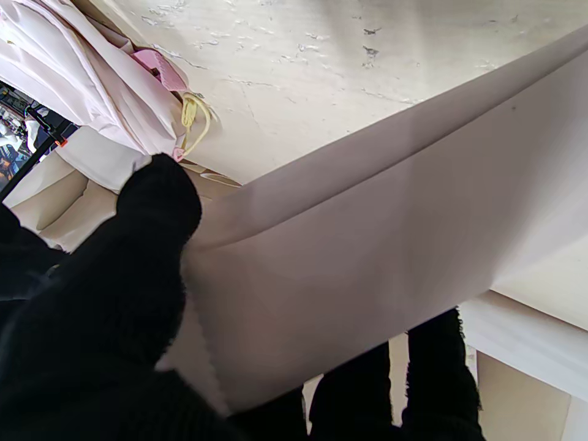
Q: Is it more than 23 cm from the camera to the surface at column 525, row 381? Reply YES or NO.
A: YES.
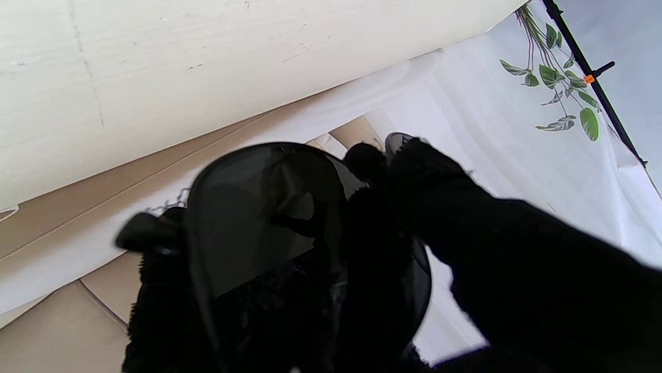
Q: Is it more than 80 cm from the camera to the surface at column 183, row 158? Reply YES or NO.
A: NO.
